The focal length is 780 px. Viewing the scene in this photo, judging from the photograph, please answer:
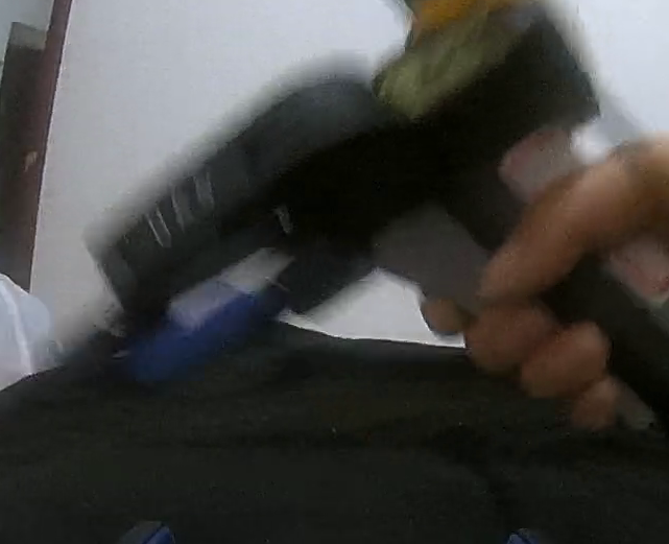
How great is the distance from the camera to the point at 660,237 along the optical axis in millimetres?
192

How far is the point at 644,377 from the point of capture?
0.629 feet

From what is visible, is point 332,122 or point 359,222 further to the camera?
point 359,222

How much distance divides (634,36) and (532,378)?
106.0 cm

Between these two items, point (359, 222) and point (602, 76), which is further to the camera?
point (602, 76)

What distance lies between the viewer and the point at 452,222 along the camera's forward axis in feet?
0.68

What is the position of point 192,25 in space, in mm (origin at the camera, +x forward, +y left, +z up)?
(1565, 292, 517)

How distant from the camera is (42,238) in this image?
1.79 m

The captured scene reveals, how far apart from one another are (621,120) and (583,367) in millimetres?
1011

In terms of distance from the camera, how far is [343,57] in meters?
1.36

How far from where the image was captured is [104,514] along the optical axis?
0.529 ft

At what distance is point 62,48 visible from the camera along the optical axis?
5.885 feet

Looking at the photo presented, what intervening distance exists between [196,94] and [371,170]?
1.42 metres

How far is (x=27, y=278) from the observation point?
71.58 inches

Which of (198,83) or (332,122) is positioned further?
(198,83)

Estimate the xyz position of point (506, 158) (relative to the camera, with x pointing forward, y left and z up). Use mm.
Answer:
(196, -44, 30)

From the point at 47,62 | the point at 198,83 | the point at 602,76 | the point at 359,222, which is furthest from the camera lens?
the point at 47,62

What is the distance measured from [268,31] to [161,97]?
28.8 centimetres

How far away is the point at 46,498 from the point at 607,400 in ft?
0.47

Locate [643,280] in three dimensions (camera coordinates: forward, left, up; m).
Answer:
(0.190, -0.079, -0.001)

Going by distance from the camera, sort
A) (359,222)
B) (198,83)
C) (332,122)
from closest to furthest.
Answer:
(332,122)
(359,222)
(198,83)

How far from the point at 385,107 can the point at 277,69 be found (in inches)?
51.38

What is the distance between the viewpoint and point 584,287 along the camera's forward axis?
196mm
